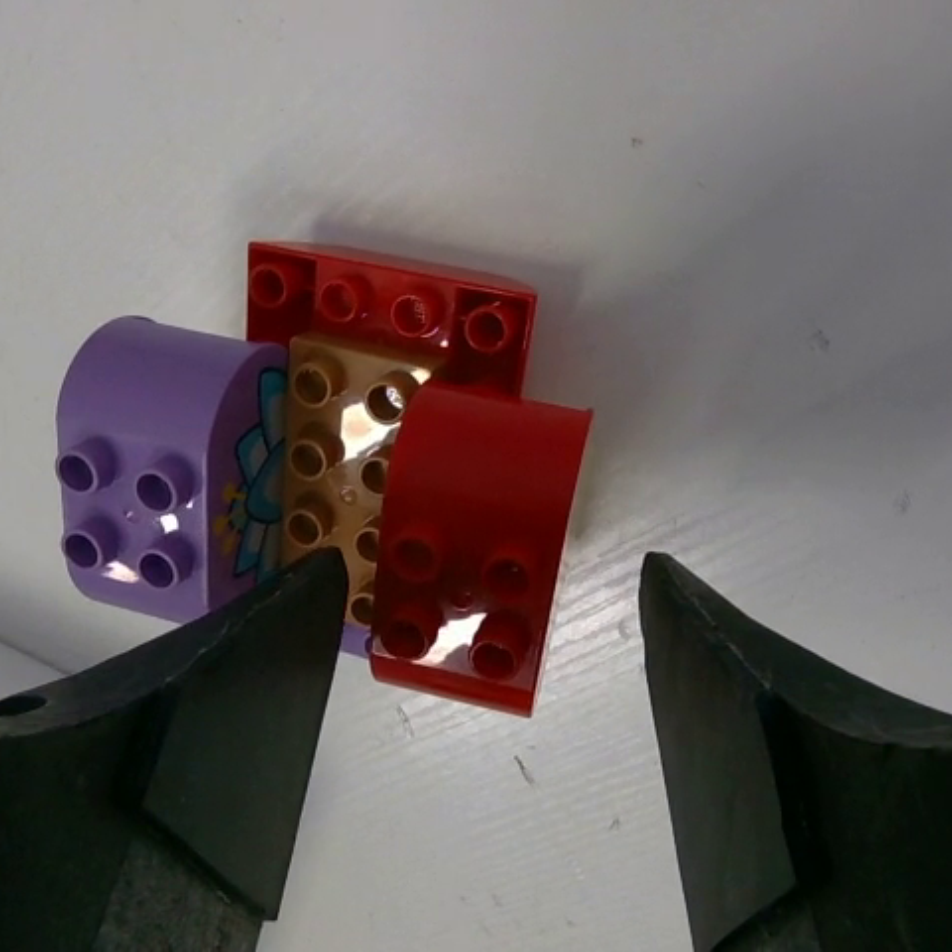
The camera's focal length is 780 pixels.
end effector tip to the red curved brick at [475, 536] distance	2 cm
